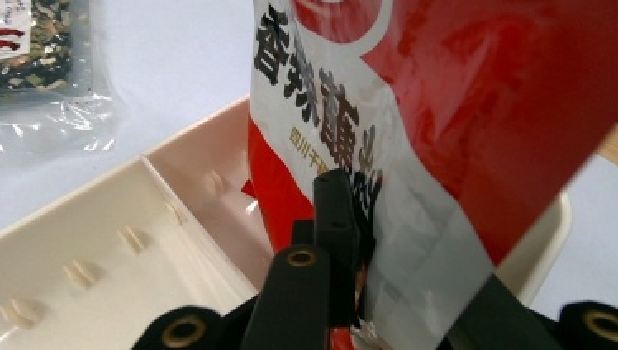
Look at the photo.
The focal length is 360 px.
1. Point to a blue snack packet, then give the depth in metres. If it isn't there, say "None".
None
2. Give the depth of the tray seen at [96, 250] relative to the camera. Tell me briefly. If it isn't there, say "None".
Around 0.169 meters.
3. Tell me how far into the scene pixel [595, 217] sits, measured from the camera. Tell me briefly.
Close to 0.223 meters.
